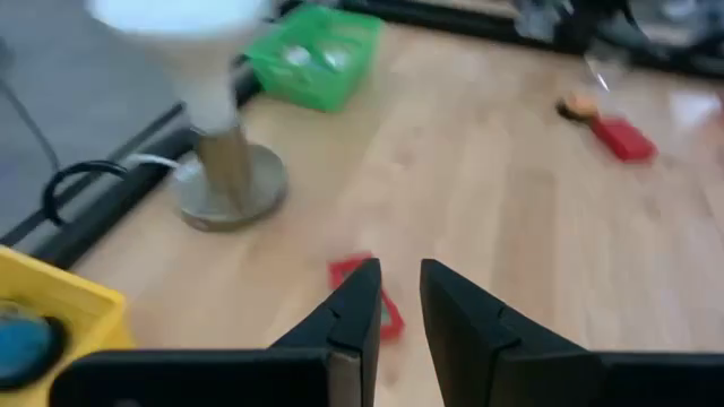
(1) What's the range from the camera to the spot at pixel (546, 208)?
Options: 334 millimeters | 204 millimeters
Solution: 334 millimeters
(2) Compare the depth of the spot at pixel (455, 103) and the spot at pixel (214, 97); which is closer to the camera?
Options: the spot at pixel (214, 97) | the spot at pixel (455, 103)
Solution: the spot at pixel (214, 97)
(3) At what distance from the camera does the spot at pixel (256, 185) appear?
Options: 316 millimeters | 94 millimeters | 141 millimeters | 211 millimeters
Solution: 316 millimeters
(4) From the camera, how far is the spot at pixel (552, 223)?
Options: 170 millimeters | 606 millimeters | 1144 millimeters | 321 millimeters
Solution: 321 millimeters
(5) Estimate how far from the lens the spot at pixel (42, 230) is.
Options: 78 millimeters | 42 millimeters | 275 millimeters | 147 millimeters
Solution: 275 millimeters
